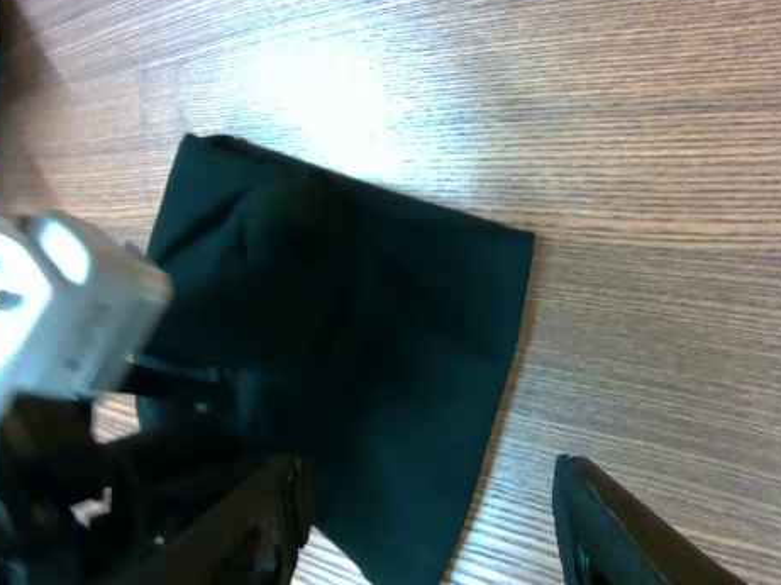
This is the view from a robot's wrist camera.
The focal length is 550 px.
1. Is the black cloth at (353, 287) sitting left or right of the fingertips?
Left
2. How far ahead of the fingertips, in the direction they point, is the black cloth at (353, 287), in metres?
Around 0.185 metres
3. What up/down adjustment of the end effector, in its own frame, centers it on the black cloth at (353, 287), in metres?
0.051 metres down
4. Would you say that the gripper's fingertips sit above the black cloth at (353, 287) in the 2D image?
No
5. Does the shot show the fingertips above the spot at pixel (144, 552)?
Yes
